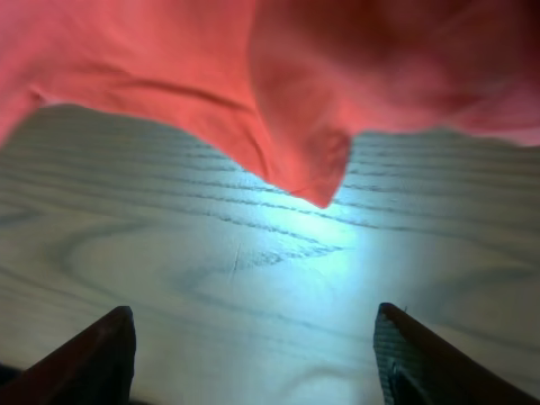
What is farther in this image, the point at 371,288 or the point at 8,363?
the point at 8,363

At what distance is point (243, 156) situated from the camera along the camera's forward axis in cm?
17.3

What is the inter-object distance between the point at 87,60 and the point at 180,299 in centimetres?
15.0

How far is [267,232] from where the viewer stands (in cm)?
19.2

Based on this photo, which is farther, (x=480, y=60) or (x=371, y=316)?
(x=371, y=316)

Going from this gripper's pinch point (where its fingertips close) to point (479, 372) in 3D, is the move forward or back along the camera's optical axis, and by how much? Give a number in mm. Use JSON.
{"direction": "back", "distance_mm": 32}

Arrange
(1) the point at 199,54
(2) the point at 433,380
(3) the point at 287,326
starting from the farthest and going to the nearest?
(3) the point at 287,326
(1) the point at 199,54
(2) the point at 433,380

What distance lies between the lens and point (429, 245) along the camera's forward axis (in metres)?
0.173

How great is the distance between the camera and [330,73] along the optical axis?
0.142 metres

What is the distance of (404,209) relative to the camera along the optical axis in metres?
0.168

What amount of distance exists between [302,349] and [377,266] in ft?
0.267

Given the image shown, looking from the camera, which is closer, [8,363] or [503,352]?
[503,352]

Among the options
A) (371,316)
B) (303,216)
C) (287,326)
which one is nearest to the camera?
(303,216)

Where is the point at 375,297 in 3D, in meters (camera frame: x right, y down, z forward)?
(0.055, 0.050, 0.196)

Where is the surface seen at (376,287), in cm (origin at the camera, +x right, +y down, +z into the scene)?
(5.5, 4.4, 19.2)

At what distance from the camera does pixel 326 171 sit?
166mm

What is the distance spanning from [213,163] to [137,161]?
0.043 m

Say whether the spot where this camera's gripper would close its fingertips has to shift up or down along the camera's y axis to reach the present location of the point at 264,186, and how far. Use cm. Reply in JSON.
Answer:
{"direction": "up", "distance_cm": 4.2}

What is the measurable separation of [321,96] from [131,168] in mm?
109

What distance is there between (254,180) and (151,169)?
57 millimetres

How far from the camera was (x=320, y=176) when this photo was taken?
0.168m

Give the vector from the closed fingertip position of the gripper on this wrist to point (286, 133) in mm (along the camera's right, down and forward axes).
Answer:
(12, -64, 64)

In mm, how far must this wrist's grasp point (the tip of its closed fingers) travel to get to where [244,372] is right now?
184

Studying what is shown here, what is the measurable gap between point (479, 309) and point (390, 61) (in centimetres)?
13.0

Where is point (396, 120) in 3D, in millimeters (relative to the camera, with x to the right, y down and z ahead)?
(50, -32, 147)

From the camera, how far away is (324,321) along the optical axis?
0.699 ft

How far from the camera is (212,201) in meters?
0.191
